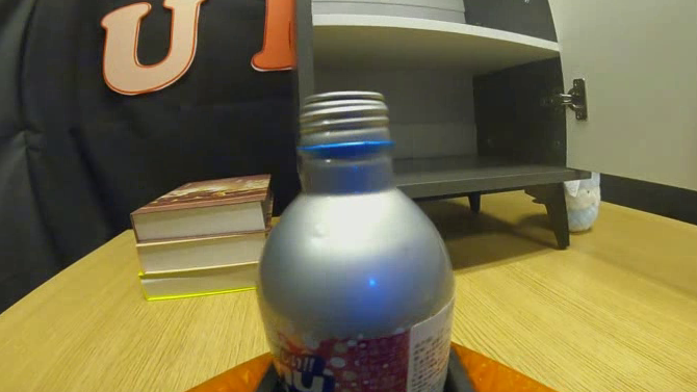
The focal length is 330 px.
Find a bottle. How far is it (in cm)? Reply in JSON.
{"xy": [356, 292], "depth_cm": 8.3}
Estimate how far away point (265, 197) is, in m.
0.38
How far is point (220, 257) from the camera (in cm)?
36.7
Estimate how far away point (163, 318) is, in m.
0.30
